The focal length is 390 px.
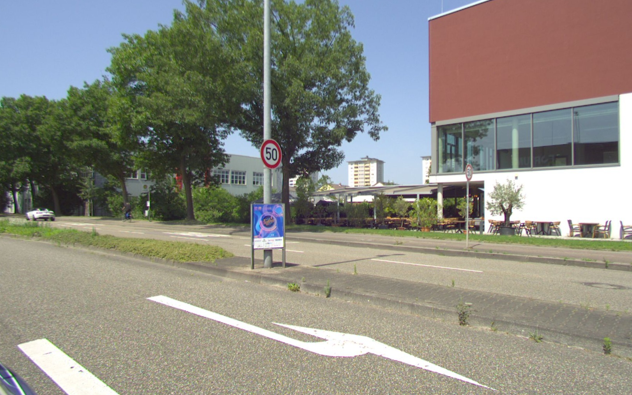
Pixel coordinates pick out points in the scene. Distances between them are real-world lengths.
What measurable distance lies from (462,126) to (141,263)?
21.3 metres

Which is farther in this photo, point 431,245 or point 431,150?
point 431,150

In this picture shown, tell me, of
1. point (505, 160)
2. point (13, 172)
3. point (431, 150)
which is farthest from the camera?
point (13, 172)

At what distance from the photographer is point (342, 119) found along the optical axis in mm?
21123

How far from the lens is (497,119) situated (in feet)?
77.1

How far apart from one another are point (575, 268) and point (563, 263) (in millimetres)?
757

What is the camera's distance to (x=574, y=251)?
1274 centimetres

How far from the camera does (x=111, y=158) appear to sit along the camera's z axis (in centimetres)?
3800

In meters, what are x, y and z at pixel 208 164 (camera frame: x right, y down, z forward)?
(-9.44, -2.81, 34.40)

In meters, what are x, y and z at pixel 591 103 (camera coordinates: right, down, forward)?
(14.63, -4.87, 20.21)

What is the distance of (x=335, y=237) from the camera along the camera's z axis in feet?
62.7

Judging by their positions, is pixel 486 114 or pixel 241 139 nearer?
pixel 486 114

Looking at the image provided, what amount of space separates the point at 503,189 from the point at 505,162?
19084mm

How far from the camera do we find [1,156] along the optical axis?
50382 millimetres

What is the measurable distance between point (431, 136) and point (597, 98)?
31.2 ft

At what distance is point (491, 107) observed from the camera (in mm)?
23634

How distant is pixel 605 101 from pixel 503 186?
709 cm

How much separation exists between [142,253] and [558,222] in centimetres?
2081

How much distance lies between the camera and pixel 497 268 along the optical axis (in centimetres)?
1004

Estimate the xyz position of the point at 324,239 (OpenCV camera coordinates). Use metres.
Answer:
(0.43, 1.90, 18.22)

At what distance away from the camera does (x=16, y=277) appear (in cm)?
806

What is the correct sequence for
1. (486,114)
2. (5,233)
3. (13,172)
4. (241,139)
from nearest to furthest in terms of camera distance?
(5,233) < (486,114) < (241,139) < (13,172)

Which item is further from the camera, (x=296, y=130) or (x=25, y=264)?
(x=296, y=130)
